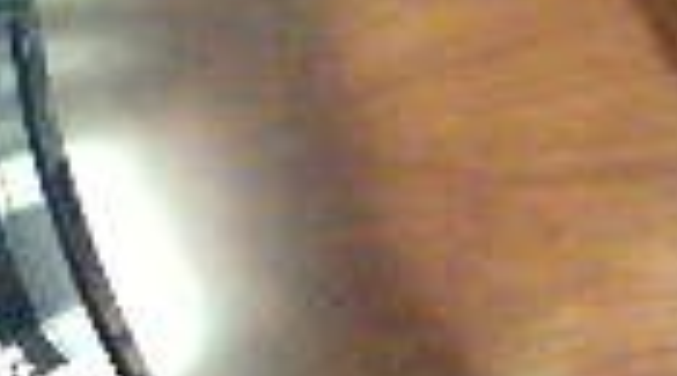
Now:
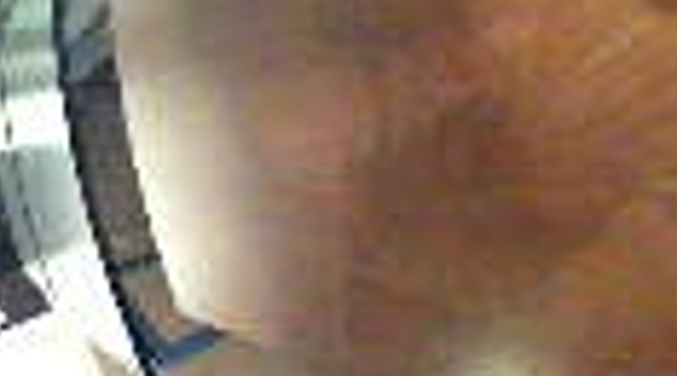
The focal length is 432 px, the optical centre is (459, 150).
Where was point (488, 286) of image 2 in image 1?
out of view
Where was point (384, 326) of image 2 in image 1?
out of view
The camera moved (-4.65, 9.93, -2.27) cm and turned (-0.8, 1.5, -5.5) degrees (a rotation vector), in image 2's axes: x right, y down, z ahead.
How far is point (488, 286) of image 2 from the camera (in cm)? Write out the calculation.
In image 1: out of view, so can't triangulate
Depth by eye ≈ 20.5 cm
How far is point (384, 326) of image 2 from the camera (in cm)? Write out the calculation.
In image 1: out of view, so can't triangulate
Depth by eye ≈ 24.5 cm
